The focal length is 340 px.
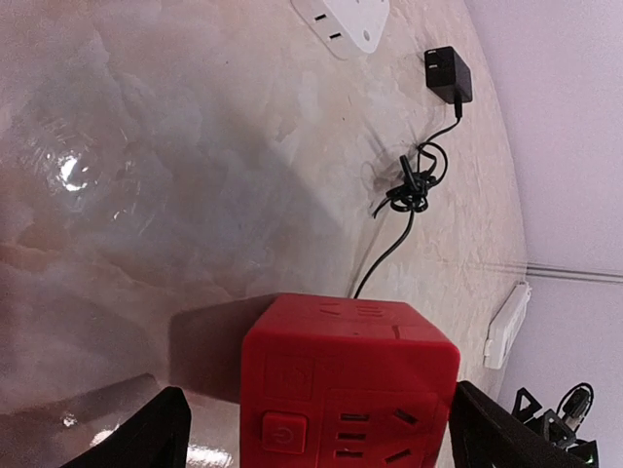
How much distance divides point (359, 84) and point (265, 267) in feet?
0.378

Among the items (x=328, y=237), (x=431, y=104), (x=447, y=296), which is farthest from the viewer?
(x=447, y=296)

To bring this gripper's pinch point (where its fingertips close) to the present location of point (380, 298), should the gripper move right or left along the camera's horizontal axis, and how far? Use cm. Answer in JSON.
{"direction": "right", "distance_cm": 4.1}

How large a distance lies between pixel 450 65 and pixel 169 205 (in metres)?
0.236

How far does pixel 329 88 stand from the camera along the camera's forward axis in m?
0.160

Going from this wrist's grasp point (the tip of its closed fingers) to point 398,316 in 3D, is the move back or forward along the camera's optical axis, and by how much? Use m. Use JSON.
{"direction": "forward", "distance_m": 0.019}

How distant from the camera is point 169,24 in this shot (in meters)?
0.096

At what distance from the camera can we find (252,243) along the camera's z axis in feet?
0.432

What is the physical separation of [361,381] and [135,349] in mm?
71

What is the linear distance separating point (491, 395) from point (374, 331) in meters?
0.739

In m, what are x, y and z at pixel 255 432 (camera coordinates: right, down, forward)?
(-0.016, 0.054, 0.083)

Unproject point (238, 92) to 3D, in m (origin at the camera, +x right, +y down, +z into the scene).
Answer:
(-0.028, -0.054, 0.121)

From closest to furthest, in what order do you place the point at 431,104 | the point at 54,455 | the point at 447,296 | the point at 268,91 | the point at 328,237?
the point at 54,455
the point at 268,91
the point at 328,237
the point at 431,104
the point at 447,296

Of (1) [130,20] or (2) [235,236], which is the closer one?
(1) [130,20]

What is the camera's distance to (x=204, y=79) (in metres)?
0.110

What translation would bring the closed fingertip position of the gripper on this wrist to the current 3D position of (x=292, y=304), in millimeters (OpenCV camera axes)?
(-9, -25, 30)

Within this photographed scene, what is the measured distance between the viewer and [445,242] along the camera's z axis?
291mm

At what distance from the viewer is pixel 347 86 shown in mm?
171

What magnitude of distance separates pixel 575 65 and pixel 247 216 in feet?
1.761

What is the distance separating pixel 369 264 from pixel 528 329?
0.915 metres

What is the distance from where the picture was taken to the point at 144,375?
9.9 cm

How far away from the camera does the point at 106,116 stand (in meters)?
0.085

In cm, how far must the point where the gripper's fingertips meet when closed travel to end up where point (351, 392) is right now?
1.8

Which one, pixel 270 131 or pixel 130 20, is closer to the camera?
pixel 130 20

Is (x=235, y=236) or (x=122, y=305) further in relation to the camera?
(x=235, y=236)

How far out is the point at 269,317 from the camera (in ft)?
0.332

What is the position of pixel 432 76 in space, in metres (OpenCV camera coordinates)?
(0.096, -0.126, 0.244)
